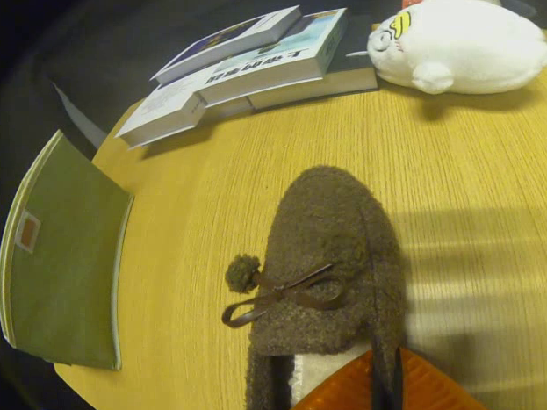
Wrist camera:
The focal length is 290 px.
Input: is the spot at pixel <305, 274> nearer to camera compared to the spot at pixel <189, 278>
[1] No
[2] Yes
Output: 2
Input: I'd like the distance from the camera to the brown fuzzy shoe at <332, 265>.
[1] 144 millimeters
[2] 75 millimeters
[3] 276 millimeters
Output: 1
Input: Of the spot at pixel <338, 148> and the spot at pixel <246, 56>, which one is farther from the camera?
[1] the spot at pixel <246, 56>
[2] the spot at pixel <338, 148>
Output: 1
